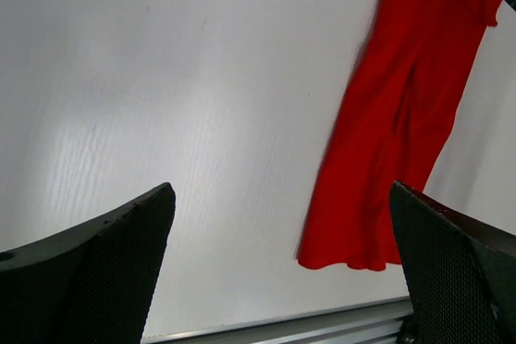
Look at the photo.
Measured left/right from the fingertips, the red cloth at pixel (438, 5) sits 18.6 cm right.
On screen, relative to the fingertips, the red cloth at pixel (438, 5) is higher.
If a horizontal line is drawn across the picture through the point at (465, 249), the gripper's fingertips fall above it.
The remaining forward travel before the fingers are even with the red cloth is 31.0 cm.
